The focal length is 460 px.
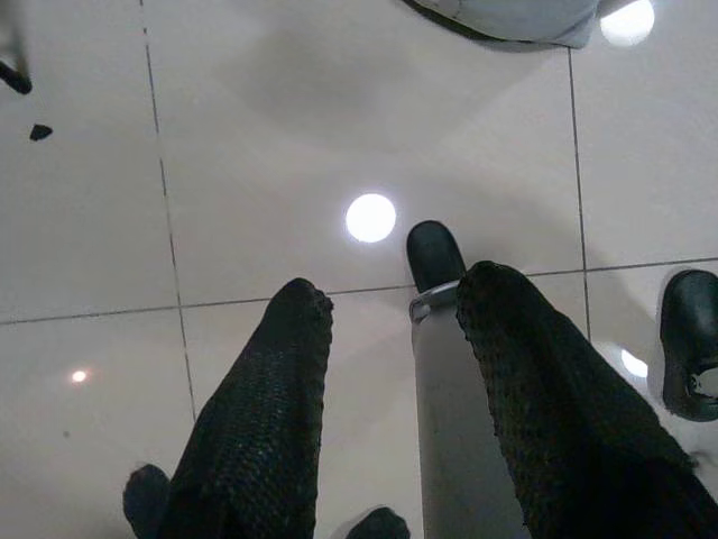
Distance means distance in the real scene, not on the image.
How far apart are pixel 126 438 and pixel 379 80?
0.642m

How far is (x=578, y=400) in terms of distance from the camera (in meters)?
0.063

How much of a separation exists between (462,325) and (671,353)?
2.085 ft

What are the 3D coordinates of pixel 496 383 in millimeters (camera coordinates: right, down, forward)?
(23, 20, 78)

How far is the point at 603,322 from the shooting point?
63.5cm

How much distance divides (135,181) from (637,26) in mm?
724

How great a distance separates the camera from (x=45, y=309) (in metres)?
0.698

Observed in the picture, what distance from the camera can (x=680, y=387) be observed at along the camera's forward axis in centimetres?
59.1

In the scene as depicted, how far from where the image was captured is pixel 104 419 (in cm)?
68.7

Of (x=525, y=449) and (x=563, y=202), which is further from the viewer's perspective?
(x=563, y=202)

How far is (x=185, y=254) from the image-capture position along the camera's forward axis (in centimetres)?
66.9

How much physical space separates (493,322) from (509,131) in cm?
59.4

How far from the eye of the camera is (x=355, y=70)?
619 millimetres

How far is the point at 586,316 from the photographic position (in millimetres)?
636

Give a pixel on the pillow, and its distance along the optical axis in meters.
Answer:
(511, 17), 0.571 meters

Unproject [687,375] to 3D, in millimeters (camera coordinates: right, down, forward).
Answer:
(414, 138, 581)

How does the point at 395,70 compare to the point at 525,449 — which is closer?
the point at 525,449

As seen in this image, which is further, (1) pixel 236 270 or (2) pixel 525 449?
(1) pixel 236 270
